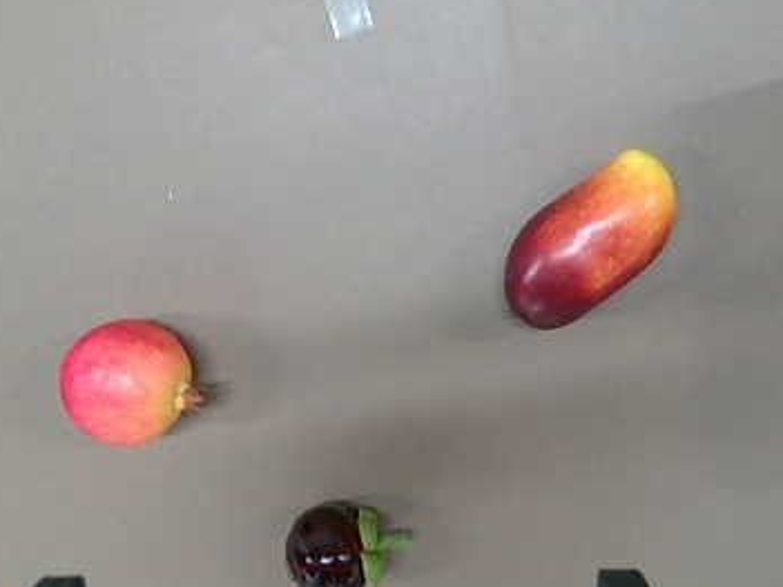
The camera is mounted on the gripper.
* **the oblong red-yellow mango-like fruit @ (596, 235) width across (mm):** 62
* **the oblong red-yellow mango-like fruit @ (596, 235) length (mm):** 115
* **the oblong red-yellow mango-like fruit @ (596, 235) z distance from camera (mm):** 479
